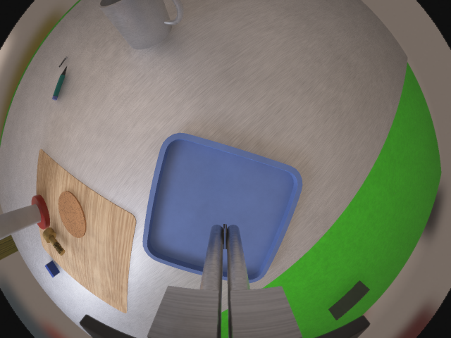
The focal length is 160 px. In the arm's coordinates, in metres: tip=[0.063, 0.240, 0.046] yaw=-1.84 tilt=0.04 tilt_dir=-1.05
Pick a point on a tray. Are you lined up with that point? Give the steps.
Tray: at (217, 197)
Where the gripper would land: (223, 203)
Gap right in the picture ~ -0.008 m
Gap up in the picture ~ 0.009 m
Picture right, in the arm's axes = (cos(yaw), sin(yaw)) = (cos(-1.84), sin(-1.84)) = (-0.266, -0.964)
Picture up, in the arm's axes = (-sin(yaw), cos(yaw)) = (0.964, -0.266)
Move = gap right * picture right + gap up * picture up = -0.008 * (-0.266, -0.964) + 0.009 * (0.964, -0.266) = (0.011, 0.005) m
Goal = tip + move = (0.063, 0.240) + (0.011, 0.005) = (0.074, 0.245) m
Distance to move = sqrt(0.011**2 + 0.005**2) = 0.012 m
Lined up (within 0.02 m)? 0.012 < 0.02, so yes
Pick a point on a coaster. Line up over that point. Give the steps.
Coaster: at (72, 214)
Where the gripper would land: (223, 203)
Gap right in the picture ~ -0.299 m
Gap up in the picture ~ -0.044 m
Picture right, in the arm's axes = (cos(yaw), sin(yaw)) = (cos(-1.84), sin(-1.84)) = (-0.266, -0.964)
Picture up, in the arm's axes = (-sin(yaw), cos(yaw)) = (0.964, -0.266)
Move = gap right * picture right + gap up * picture up = -0.299 * (-0.266, -0.964) + (-0.044) * (0.964, -0.266) = (0.037, 0.300) m
Goal = tip + move = (0.063, 0.240) + (0.037, 0.300) = (0.100, 0.540) m
Distance to move = sqrt(0.037**2 + 0.300**2) = 0.302 m
Lined up already (within 0.02 m)? 0.302 >= 0.02, so no
